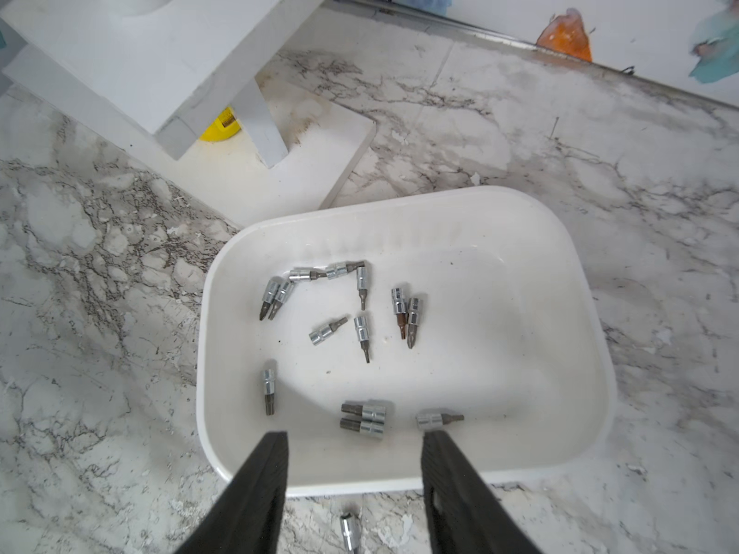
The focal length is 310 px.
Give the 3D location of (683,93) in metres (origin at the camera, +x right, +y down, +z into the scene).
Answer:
(0.295, -0.163, 0.317)

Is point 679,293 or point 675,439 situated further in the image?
point 679,293

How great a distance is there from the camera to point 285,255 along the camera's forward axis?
0.26 metres

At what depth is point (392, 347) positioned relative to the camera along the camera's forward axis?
0.828 feet

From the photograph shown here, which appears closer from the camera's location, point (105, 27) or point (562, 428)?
point (105, 27)

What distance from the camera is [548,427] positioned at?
0.729ft

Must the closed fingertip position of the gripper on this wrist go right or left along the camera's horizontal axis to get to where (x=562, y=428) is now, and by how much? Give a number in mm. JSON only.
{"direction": "right", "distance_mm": 128}

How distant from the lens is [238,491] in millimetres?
68

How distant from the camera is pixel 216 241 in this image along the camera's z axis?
0.29m

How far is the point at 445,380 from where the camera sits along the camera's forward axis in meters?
0.24

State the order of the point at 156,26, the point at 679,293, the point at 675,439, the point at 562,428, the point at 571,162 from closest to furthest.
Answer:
the point at 156,26, the point at 562,428, the point at 675,439, the point at 679,293, the point at 571,162

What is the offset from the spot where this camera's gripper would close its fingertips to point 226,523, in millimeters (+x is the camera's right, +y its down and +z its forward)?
(-22, -4, -35)

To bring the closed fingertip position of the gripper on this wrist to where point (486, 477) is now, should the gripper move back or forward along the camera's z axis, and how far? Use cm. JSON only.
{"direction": "forward", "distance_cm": 7.7}

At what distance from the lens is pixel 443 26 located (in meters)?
0.36

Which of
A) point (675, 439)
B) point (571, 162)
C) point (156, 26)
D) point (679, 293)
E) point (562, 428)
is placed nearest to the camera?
point (156, 26)

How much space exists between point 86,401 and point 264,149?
25.9 centimetres

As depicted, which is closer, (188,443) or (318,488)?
(318,488)

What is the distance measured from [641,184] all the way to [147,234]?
1.497 feet

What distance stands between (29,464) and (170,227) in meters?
0.22

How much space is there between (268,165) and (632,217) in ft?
1.04

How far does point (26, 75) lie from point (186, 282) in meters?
0.34

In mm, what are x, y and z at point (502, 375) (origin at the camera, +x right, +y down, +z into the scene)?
(99, 69, 243)

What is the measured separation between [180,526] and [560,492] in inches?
10.85

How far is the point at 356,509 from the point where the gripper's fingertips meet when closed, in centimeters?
16.9

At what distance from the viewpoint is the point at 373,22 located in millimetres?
357

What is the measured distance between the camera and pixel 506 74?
1.070 ft

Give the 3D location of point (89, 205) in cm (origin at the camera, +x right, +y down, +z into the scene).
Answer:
(-29.9, -7.1, 30.7)
